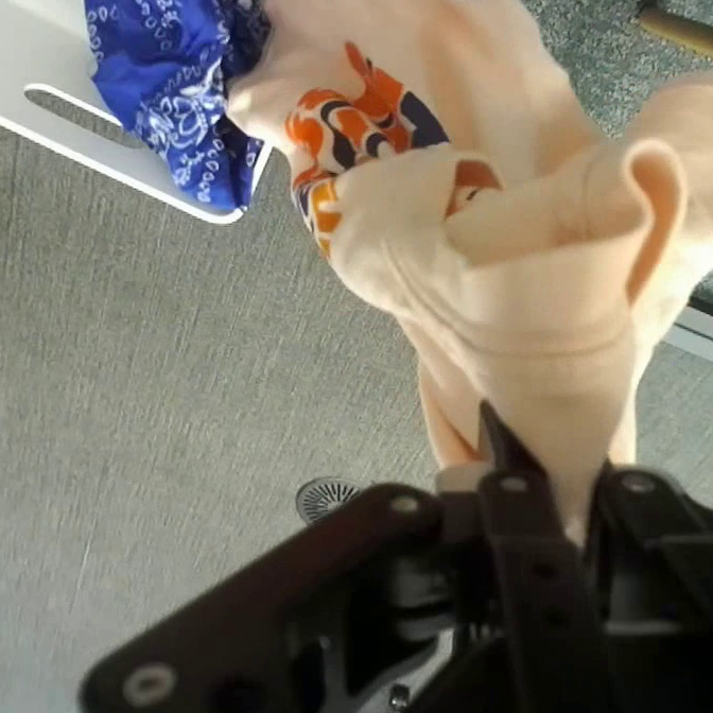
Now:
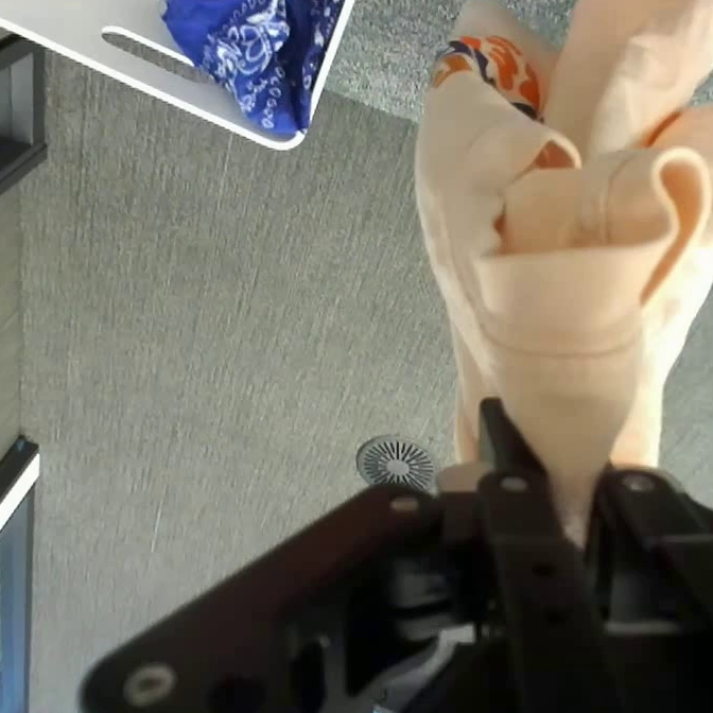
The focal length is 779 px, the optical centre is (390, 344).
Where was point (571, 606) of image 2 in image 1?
on the gripper
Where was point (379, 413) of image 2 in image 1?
[320, 454]
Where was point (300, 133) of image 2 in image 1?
[239, 209]
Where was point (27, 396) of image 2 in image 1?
out of view
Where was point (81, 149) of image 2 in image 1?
[13, 178]
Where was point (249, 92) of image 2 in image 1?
[183, 165]
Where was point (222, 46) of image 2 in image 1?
[154, 116]
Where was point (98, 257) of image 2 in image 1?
[29, 287]
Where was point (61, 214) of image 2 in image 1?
out of view
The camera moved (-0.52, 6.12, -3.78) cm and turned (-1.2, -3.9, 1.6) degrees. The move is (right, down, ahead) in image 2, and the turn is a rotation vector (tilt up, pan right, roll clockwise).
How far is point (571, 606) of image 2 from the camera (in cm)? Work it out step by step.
In image 1: it moves with the camera, so can't triangulate
Depth by eye ≈ 9.1 cm
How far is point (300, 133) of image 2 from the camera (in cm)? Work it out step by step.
In image 1: (239, 209)
Lens distortion: small
Corrected for the turn = (239, 209) rotated by (1.2, 3.9, -1.6) degrees = (289, 197)
Shift in y = 197 − 133 = 64 px
Pixels from centre = 197 − 344 = -147 px
Depth = (focal length × move down − pixels from centre × move ahead) / shift = (779 × 6.12 − (-147) × (-3.78)) / 64 = (4767.48 − 555.66) / 64 = 4211.82 / 64 = 65.8 cm
